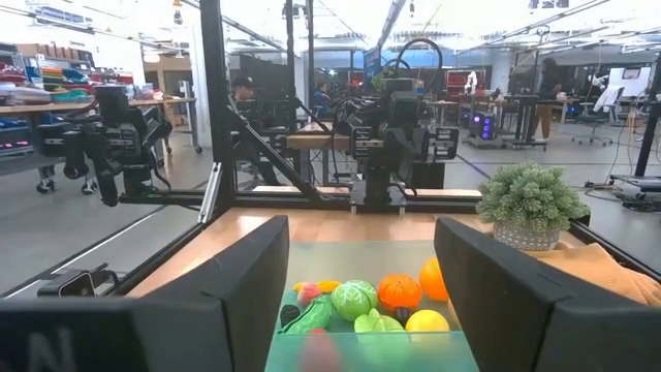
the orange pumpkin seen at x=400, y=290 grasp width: 5.2 cm
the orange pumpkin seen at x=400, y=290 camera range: 39.8 cm
